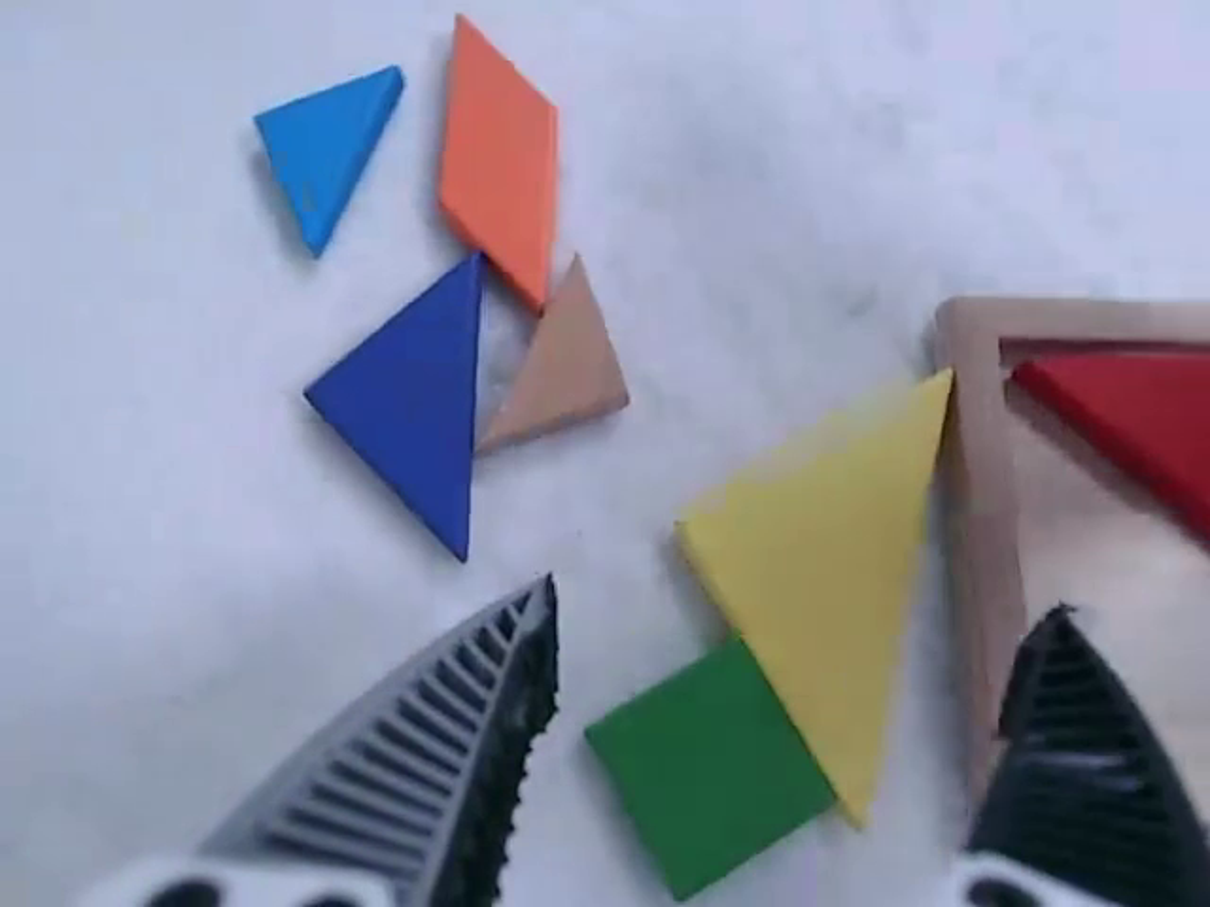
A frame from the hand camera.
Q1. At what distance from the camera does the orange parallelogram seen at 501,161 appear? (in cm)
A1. around 18.5 cm

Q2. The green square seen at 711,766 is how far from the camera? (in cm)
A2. around 16.4 cm

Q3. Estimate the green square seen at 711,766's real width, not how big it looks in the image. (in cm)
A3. around 3.6 cm

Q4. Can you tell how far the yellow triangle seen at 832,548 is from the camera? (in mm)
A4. around 177 mm

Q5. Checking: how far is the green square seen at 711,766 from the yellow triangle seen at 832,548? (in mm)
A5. around 50 mm

